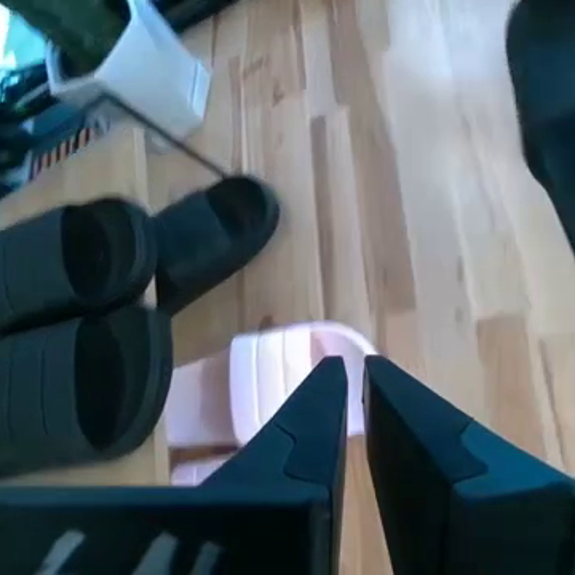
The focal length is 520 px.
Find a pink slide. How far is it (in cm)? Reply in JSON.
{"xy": [232, 388], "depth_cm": 43.0}
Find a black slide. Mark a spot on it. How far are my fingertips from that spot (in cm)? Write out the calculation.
Where the fingertips would meet: at (359, 376), depth ≈ 10.9 cm
Black slide: at (214, 226), depth ≈ 52.1 cm
Forward = object depth - fingertip depth = 52.1 - 10.9 = 41.2 cm
Right of the fingertips ≈ -10.6 cm
Down from the fingertips ≈ -8.2 cm
Total distance = √(forward² + right² + down²) = √(41.2² + (-10.6)² + (-8.2)²) = 43.3 cm
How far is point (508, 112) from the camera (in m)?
0.45
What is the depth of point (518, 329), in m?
0.40
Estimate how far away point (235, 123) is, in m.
0.61
